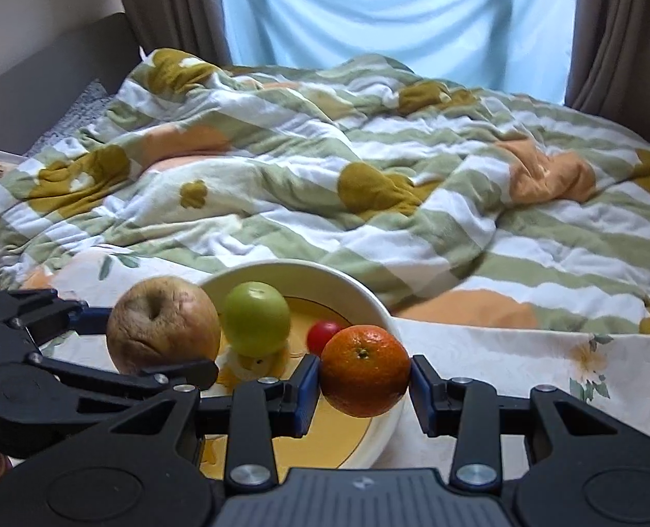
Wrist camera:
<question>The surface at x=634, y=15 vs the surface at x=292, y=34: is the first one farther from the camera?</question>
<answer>no</answer>
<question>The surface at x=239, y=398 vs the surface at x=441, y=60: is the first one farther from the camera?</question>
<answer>no</answer>
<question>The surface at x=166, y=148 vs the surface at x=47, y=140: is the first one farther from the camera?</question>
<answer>no</answer>
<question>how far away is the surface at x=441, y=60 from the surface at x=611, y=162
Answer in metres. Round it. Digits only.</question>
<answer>0.74</answer>
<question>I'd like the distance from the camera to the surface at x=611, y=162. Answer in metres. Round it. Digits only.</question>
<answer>0.63</answer>
